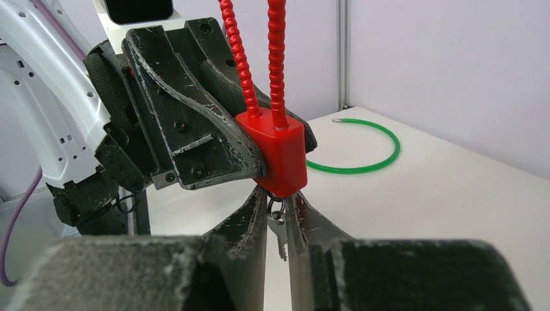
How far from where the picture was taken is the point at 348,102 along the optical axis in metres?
1.005

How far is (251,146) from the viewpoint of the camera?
0.115 meters

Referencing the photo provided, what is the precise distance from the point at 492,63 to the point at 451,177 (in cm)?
24.5

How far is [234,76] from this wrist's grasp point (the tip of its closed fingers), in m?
0.068

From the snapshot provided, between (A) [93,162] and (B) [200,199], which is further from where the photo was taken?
(B) [200,199]

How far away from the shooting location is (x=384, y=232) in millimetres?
453

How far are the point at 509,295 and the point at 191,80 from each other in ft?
0.501

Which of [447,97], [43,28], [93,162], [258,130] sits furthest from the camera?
[447,97]

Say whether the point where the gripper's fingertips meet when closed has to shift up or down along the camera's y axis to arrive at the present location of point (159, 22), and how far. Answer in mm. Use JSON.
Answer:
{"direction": "up", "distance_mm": 110}

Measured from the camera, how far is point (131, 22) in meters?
0.186

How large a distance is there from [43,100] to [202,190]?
0.330 metres

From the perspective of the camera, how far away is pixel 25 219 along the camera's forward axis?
600mm

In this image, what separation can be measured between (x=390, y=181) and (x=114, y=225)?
0.530 m

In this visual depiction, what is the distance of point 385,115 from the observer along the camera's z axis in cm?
86.2

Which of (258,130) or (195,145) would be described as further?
(195,145)

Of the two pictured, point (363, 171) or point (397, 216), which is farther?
point (363, 171)

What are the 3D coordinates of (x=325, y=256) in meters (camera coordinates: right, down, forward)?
(0.007, 0.014, 0.040)

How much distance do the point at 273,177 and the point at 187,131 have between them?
7.5cm

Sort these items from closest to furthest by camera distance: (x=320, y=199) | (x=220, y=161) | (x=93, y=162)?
(x=220, y=161), (x=93, y=162), (x=320, y=199)

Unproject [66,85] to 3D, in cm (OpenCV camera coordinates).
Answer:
(-21.1, -7.0, 27.6)

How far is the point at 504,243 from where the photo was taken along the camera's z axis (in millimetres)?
408

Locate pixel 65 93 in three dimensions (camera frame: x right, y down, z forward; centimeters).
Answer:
(-21.5, -6.3, 28.0)

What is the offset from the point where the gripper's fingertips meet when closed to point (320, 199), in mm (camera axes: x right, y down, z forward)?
(84, 68, 397)

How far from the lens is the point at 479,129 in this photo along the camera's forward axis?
2.028 feet

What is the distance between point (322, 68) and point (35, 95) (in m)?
0.766

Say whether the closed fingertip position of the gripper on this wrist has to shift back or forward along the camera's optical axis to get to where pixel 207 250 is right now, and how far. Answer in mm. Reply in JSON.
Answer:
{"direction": "back", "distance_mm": 109}

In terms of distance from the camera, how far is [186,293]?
34mm
